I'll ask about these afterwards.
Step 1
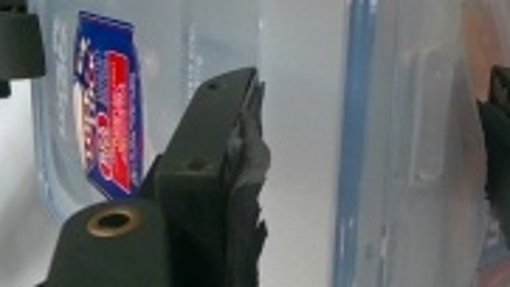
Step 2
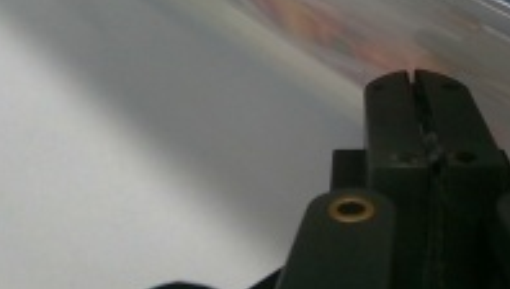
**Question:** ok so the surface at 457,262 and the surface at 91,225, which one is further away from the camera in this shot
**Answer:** surface at 91,225

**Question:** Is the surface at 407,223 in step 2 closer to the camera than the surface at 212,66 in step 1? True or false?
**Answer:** true

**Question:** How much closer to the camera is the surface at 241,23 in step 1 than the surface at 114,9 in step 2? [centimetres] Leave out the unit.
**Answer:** 9.5

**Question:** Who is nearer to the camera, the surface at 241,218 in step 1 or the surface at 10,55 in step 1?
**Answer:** surface at 241,218 in step 1

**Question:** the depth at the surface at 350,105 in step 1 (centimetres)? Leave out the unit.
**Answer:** 8.5

